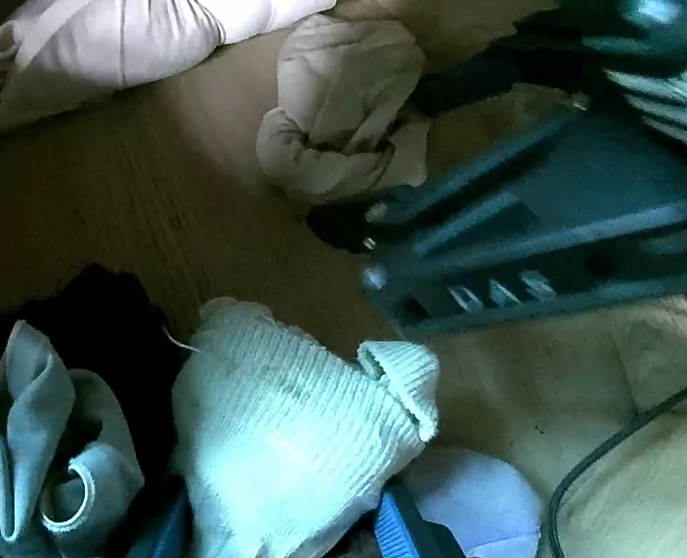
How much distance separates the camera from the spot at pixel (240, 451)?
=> About 9.2cm.
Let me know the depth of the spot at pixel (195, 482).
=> Roughly 9.1cm.
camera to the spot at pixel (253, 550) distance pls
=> Close to 8.3cm.
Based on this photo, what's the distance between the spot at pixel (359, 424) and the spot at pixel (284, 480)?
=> That's roughly 2.1cm.
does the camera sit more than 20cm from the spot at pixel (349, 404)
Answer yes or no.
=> No
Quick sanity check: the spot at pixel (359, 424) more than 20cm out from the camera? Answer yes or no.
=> No
